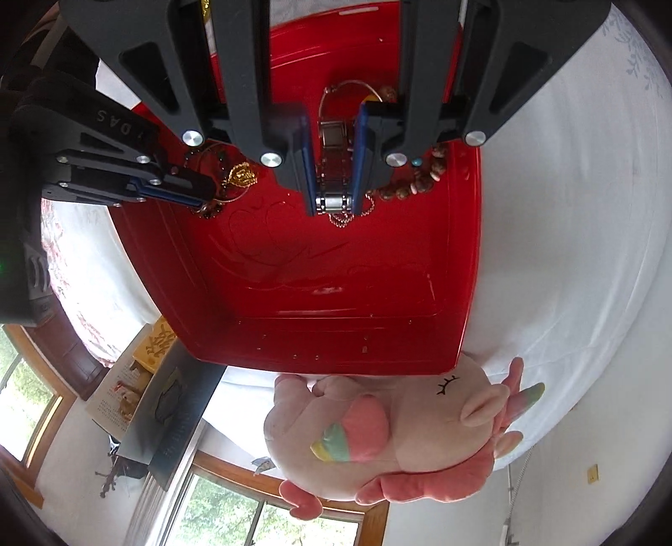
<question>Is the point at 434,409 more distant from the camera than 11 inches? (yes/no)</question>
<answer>No.</answer>
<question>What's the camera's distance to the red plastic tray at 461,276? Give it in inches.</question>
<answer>Roughly 5.9 inches.</answer>
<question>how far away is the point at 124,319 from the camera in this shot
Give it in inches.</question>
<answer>Roughly 14.7 inches.</answer>
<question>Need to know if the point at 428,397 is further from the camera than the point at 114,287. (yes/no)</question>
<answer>No.</answer>
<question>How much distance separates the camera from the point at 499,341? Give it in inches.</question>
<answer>Roughly 9.1 inches.</answer>
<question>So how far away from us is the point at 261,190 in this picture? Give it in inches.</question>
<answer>Roughly 7.5 inches.</answer>
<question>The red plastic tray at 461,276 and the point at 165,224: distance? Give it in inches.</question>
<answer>Roughly 9.9 inches.</answer>
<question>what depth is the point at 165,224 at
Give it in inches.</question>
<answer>Roughly 8.0 inches.</answer>
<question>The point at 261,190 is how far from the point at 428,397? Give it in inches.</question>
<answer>Roughly 8.6 inches.</answer>
